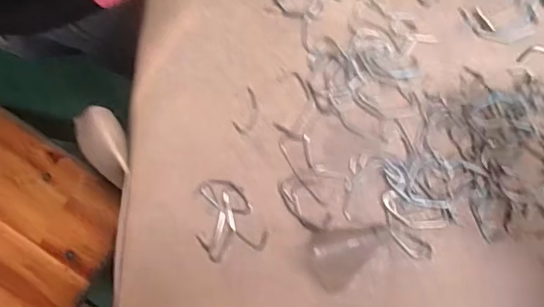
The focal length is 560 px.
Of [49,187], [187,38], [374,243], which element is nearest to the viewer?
[374,243]

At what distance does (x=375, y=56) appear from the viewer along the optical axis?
34.7 centimetres

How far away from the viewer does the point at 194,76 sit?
1.160ft

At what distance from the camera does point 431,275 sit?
326 mm

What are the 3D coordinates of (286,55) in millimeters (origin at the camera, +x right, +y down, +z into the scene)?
(9, -62, 353)

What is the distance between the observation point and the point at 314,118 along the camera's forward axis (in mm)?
346

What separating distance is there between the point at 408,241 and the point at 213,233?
0.384 feet

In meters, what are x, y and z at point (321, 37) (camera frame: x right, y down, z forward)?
(0.031, -0.072, 0.351)

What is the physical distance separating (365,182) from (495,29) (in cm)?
12.4

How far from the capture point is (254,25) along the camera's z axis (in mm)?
357

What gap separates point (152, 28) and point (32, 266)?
0.915 ft

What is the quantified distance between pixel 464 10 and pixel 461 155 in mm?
91

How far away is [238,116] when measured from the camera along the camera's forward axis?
349 mm

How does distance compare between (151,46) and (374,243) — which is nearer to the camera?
(374,243)

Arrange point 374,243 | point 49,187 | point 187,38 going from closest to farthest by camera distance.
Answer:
point 374,243 → point 187,38 → point 49,187

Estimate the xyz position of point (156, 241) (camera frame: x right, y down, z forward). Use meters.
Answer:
(-0.071, 0.054, 0.343)

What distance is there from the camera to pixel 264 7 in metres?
0.358

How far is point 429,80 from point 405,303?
13.5 centimetres

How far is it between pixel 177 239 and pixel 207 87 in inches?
3.78

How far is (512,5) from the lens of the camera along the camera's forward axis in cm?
34.6

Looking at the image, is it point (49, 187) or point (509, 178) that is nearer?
point (509, 178)

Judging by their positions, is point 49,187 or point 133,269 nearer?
point 133,269

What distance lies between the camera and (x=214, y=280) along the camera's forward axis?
0.337 m
